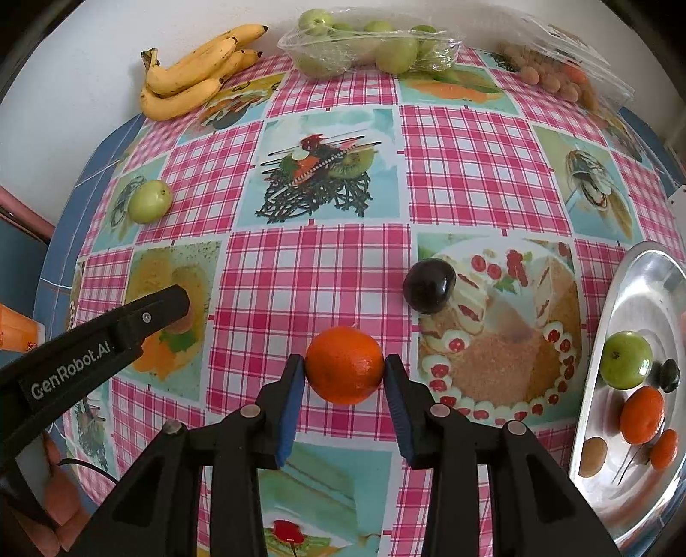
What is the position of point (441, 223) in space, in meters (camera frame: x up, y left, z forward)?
(0.043, -0.060, 0.146)

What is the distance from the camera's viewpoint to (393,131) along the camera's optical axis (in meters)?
0.172

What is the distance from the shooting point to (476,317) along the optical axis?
13.0cm

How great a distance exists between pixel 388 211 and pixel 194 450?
0.155 metres

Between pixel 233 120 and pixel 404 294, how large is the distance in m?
0.247

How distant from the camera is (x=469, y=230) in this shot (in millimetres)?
142

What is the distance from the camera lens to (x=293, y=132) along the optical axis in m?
0.189

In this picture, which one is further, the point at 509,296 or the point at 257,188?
the point at 257,188

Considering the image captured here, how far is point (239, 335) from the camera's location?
0.494ft

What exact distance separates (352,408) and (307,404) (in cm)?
2.4

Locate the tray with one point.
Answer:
[634, 274]

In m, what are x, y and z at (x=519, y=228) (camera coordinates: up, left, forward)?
(0.042, -0.114, 0.136)

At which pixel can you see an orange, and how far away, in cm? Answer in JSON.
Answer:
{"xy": [343, 364], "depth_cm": 10.3}

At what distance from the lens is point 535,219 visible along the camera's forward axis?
0.446ft

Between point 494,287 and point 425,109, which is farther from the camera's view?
point 425,109

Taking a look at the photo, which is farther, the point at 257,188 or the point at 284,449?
the point at 257,188

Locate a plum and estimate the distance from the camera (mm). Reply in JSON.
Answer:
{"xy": [428, 285], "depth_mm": 116}

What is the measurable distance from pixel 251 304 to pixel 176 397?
0.293ft

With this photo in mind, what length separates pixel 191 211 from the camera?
0.189 metres

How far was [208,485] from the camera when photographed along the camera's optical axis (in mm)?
126
